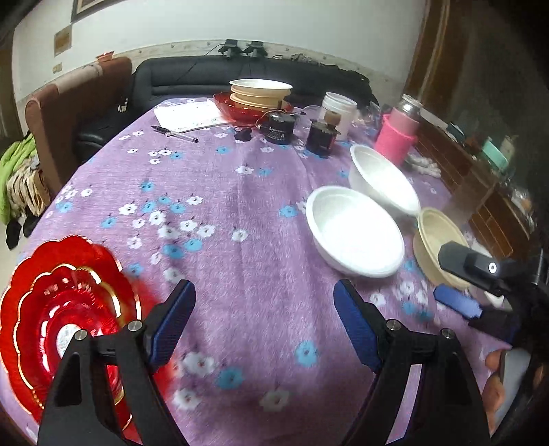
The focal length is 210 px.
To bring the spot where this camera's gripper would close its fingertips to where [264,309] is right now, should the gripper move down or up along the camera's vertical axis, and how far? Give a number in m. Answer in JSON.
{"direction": "down", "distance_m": 0.046}

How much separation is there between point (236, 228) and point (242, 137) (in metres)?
0.23

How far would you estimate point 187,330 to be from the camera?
16.0 centimetres

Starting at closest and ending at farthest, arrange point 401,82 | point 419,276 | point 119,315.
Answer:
point 119,315
point 419,276
point 401,82

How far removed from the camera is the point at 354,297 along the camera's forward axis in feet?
0.29

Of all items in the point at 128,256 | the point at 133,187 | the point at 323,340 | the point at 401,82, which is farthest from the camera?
the point at 401,82

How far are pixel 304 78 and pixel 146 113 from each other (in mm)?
1177

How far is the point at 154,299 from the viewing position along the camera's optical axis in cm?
17.1

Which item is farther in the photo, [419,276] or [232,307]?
[419,276]

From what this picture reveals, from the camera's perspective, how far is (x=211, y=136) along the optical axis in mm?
406

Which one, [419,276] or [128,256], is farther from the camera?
[419,276]

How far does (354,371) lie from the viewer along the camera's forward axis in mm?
154

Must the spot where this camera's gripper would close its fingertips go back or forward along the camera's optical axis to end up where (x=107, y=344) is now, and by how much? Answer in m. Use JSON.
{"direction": "back", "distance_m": 0.073}

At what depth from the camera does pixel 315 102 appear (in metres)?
1.29

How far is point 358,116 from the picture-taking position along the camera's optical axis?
3.696 ft

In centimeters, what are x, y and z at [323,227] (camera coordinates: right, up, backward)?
(7.5, -0.3, -25.9)

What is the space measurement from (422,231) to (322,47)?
5.437 feet

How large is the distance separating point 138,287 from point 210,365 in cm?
10.4

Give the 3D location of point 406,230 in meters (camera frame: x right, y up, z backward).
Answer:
(0.237, -0.010, -0.296)

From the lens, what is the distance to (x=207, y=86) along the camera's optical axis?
1162 millimetres

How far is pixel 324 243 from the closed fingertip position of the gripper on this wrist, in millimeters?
87

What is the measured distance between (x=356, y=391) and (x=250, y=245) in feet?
0.64

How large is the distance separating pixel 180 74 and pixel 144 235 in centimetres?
141.2

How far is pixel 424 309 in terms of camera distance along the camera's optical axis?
200 mm

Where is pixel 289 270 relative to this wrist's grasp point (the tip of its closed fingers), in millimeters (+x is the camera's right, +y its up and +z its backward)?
(27, -14, -93)

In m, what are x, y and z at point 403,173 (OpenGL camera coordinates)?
(0.342, 0.127, -0.429)

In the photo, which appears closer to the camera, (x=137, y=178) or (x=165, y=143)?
(x=137, y=178)
